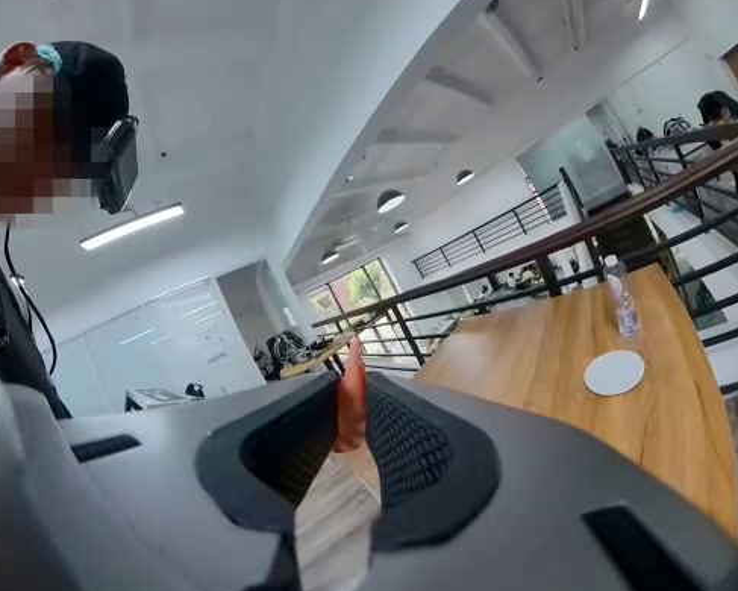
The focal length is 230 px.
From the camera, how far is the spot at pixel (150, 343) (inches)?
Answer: Approximately 92.1 inches.
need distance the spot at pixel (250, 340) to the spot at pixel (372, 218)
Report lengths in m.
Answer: It comes to 4.723 meters.
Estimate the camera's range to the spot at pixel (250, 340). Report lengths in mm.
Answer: It's about 5205 millimeters away.
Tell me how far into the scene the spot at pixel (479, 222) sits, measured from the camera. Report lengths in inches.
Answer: That's 241.9 inches.
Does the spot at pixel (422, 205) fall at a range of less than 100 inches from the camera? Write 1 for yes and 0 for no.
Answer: 0
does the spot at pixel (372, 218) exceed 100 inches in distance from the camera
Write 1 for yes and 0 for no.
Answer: 1
